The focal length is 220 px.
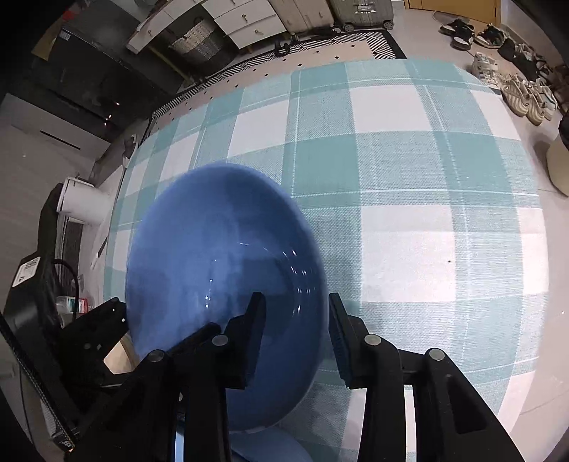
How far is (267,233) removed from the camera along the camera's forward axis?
159 mm

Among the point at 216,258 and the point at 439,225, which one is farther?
the point at 216,258

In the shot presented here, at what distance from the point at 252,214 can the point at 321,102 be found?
16.1cm

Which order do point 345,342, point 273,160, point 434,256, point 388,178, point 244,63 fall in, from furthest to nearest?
point 244,63 → point 273,160 → point 388,178 → point 434,256 → point 345,342

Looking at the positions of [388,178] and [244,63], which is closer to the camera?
[388,178]

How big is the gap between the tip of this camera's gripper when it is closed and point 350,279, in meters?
0.056

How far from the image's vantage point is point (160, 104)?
1335mm

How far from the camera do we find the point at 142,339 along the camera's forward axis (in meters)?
0.137

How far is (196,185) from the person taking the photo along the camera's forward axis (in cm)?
14.0

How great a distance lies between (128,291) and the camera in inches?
5.60

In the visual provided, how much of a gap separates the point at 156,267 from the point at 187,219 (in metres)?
0.052

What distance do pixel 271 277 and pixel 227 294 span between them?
49 mm

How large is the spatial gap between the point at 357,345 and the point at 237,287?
0.129 m

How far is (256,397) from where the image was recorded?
11.7 cm

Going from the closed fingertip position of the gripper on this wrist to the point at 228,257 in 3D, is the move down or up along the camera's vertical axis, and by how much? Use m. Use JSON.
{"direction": "up", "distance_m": 0.027}

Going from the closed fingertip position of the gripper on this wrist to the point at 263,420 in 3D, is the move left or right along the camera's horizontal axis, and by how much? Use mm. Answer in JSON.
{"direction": "left", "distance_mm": 19}

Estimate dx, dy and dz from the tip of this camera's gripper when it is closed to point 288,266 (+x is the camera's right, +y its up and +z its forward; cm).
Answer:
(-0.6, 2.2, 2.6)

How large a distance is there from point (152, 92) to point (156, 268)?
1939 mm

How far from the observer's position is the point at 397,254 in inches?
6.07

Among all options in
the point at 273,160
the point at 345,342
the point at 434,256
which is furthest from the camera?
the point at 273,160

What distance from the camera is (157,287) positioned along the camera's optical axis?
0.161m

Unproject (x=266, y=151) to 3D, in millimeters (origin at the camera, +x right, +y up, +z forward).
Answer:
(-31, 104, 221)

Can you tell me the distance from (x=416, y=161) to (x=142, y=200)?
0.403 metres

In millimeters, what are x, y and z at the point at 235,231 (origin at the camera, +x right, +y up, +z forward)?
(-46, 12, 169)

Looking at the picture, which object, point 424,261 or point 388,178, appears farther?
point 388,178

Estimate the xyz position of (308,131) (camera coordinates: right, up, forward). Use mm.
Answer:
(15, 120, 205)

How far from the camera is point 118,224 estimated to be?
34.3 cm
